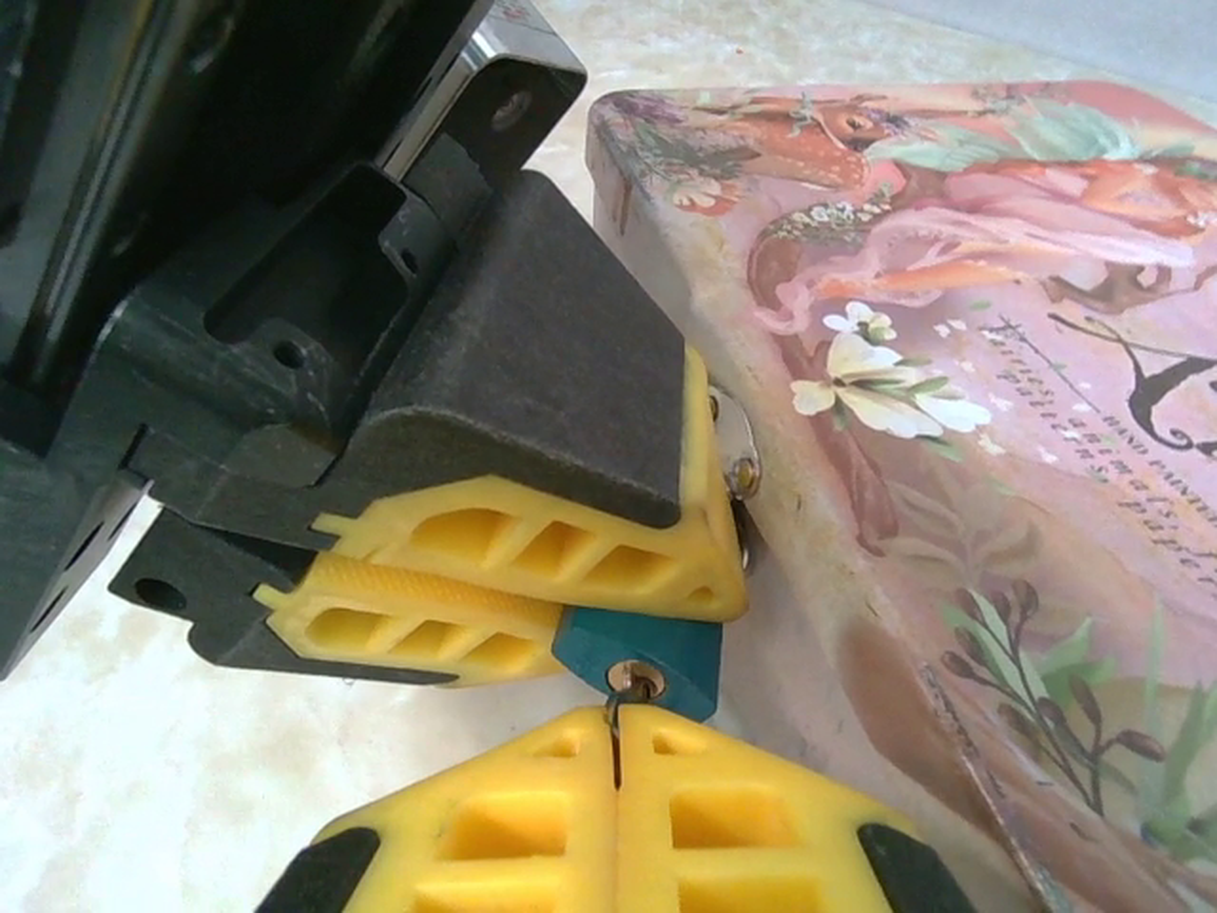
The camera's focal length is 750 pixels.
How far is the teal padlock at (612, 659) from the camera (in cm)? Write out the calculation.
Actual span: about 2.4 cm
Opposite edges: (553, 652), (718, 673)
Span in the image = sqrt((718 - 553)^2 + (673 - 652)^2) = 166 px
Distance = focal length * actual span / span in the image = 750 * 2.4 / 166 = 10.8 cm
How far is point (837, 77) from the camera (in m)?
0.448
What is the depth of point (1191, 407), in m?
0.132
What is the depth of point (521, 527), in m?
0.082
